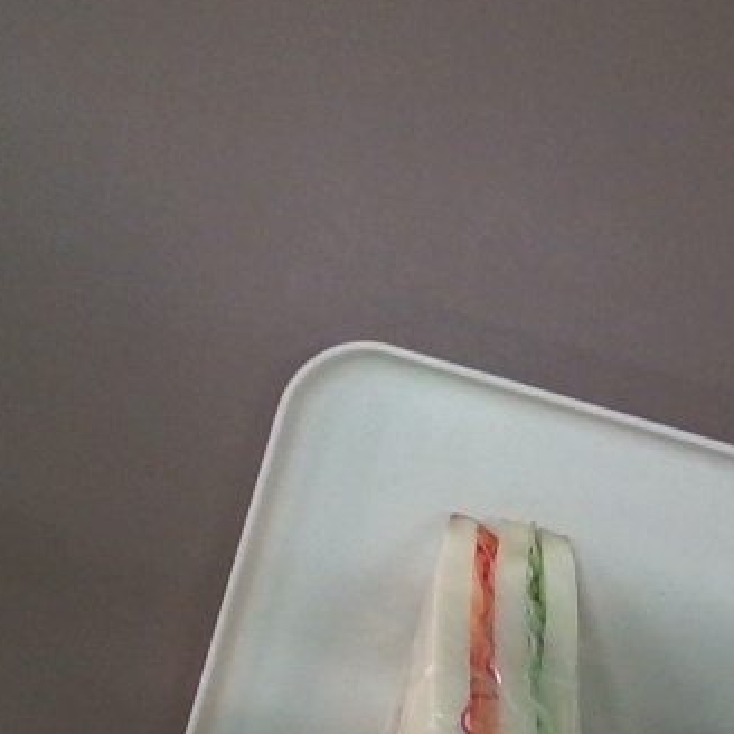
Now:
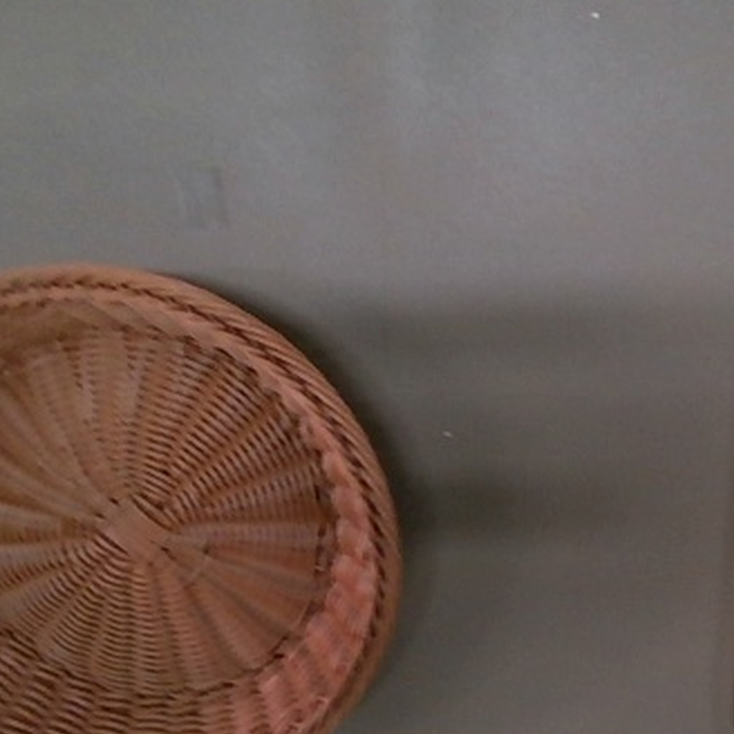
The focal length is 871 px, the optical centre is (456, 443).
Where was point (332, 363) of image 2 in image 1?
out of view
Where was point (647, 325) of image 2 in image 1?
[152, 287]
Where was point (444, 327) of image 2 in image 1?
out of view
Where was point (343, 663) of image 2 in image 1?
out of view
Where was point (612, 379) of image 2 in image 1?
[93, 347]
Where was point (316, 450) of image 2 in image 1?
out of view
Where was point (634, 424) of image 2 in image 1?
[107, 418]
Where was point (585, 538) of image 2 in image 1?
[9, 563]
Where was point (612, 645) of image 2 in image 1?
out of view
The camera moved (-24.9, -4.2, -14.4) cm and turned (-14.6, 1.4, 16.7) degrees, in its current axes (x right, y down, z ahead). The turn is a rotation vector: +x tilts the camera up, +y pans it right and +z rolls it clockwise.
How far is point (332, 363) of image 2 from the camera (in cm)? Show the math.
Same point in image 1: out of view, so can't triangulate
Depth ≈ 46.2 cm
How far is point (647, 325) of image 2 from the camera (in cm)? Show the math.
Same point in image 1: (152, 287)
Lens distortion: small
Without the rotation = (152, 287) rotated by (14.6, -1.4, -16.7) degrees = (38, 151)
Shift in x = 38 - 647 = -609 px
Pixels from centre = 38 - 456 = -418 px
Depth = (focal length * move right - pixels from centre * move ahead) / shift = (871 * (-24.9) - (-418) * (-14.4)) / (-609) = (-21687.9 - 6019.2) / (-609) = -27707.1 / (-609) = 45.5 cm
